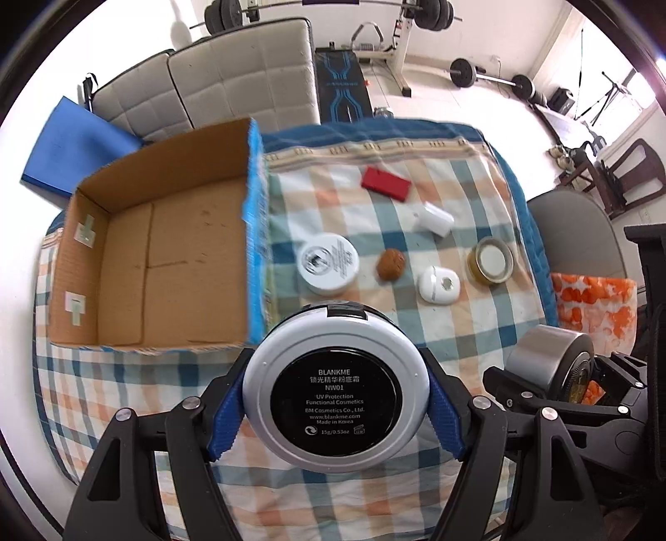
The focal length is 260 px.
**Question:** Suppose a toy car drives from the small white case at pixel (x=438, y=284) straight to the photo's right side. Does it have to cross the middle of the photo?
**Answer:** no

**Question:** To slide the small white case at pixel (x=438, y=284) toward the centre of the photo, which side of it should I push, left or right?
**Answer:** right

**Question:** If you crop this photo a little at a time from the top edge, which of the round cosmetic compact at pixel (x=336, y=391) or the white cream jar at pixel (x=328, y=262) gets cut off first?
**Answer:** the white cream jar

